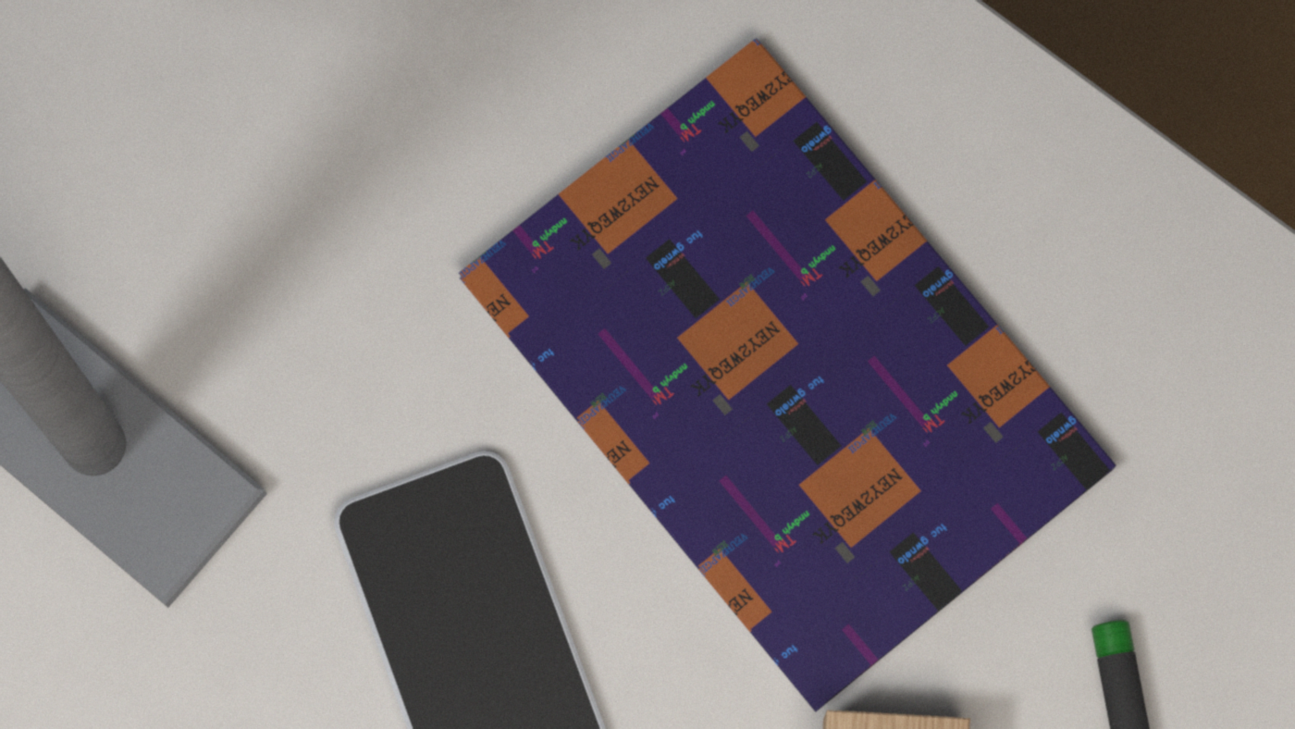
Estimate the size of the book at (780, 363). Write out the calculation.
Actual size ~ 22.5 cm
Endpoints: (609, 154), (965, 588)
Size in pixels = sqrt((965 - 609)**2 + (588 - 154)**2) = 561 px
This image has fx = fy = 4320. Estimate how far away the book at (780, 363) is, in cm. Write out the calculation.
Distance from the camera = focal length * actual size / size in pixels = 4320 * 22.5 / 561 = 173.3 cm
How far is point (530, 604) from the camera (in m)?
1.702
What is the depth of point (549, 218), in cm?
172.8
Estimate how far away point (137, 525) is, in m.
1.701
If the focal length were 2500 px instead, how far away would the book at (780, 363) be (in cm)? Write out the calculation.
Distance from the camera = focal length * actual size / size in pixels = 2500 * 22.5 / 561 = 100.3 cm
